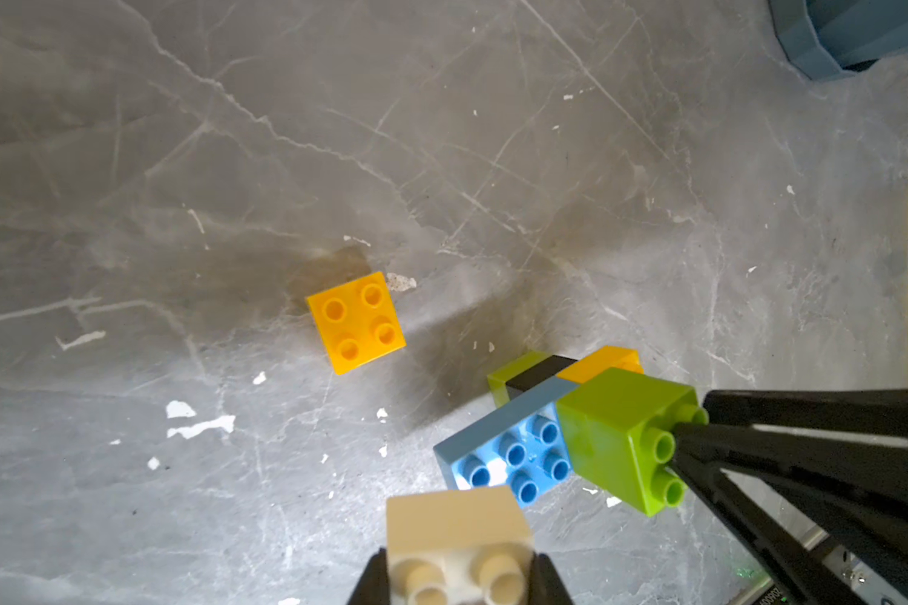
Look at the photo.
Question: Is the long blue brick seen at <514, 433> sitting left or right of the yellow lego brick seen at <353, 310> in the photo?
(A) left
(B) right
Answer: (B)

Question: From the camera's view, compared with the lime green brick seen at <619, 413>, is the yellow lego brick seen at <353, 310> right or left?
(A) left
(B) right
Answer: (A)

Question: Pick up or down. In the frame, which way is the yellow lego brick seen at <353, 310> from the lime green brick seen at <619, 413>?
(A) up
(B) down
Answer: (A)

